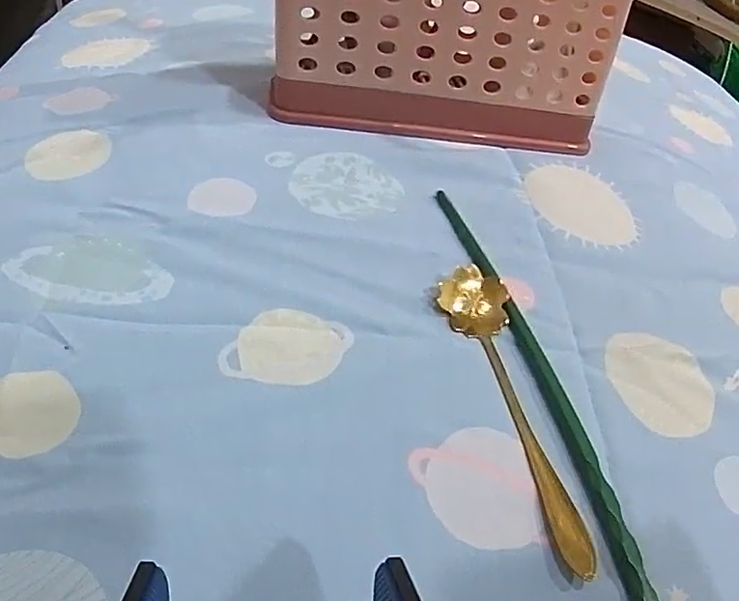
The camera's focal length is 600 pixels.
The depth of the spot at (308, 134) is 297 mm.
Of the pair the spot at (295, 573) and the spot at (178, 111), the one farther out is the spot at (178, 111).
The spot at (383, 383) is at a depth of 194 mm.
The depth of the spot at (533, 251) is 257 mm.
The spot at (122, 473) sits 156 mm from the camera.
